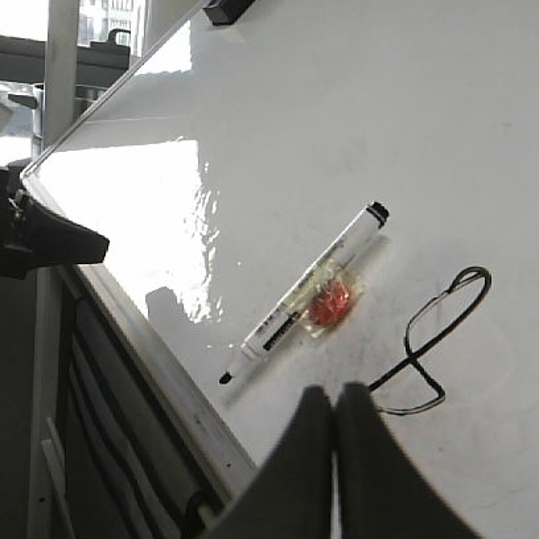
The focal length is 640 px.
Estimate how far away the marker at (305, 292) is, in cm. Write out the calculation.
Real span ≈ 13.8 cm
Edge pixels: (223, 384), (383, 206)
Span in pixels = sqrt((383 - 223)^2 + (384 - 206)^2) = 239 px
Distance from the camera = focal length * real span / span in pixels = 640 * 13.8 / 239 = 37.0 cm
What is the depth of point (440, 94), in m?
0.466
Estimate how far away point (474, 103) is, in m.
0.437
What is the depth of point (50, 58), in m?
0.904
